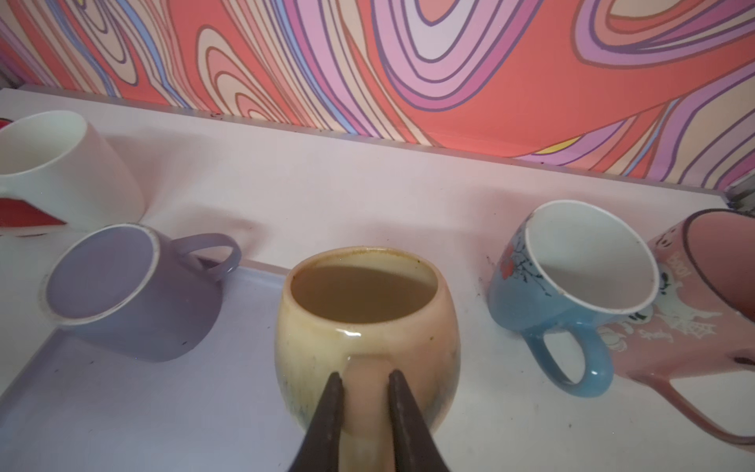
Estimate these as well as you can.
Would pulling the blue mug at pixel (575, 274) toward the handle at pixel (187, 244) mean dragging it to the right in the image?
no
If the lavender tray at pixel (98, 410) were pushed to the right in the image, would it end up nearer the photo's centre?
yes
Which way would you flick the handle, left or right from the camera's view, to shrink its gap to the blue mug?
right
